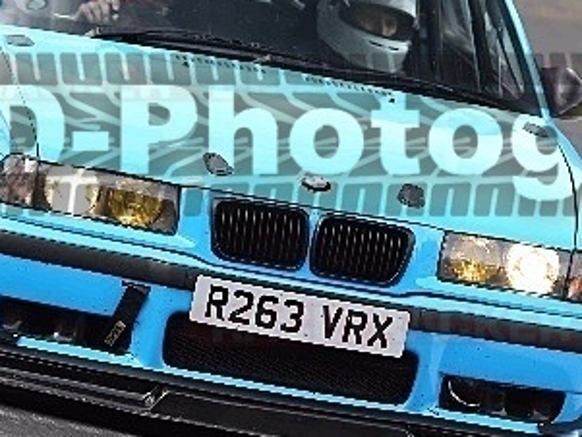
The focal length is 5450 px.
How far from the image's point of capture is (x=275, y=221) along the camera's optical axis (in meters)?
13.6

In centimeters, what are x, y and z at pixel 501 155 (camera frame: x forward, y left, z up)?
(1473, -57, 17)

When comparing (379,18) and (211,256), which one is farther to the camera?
(379,18)

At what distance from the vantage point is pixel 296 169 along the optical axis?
13.8 metres

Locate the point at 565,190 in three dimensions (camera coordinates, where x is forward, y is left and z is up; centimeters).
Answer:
(1457, -73, 7)

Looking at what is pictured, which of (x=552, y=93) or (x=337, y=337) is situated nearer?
(x=337, y=337)

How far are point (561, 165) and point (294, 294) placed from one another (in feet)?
5.59

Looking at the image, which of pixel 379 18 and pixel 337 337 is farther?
pixel 379 18

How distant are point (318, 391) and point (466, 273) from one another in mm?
504

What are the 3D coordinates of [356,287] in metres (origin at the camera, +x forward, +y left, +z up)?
(13.60, -0.16, -0.17)

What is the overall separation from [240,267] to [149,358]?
0.32m

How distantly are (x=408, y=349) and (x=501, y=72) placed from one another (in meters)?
2.58

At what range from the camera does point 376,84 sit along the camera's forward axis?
15.4 meters

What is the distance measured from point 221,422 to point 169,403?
0.46 feet

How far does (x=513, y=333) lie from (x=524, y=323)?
0.04 m

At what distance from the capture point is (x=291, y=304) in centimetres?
1347

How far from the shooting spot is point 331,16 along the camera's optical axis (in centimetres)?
1598

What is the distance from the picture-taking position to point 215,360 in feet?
44.6

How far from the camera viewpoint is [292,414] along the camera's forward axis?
44.7 ft

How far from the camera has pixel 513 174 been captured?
570 inches

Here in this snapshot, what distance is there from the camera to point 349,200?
44.9 ft
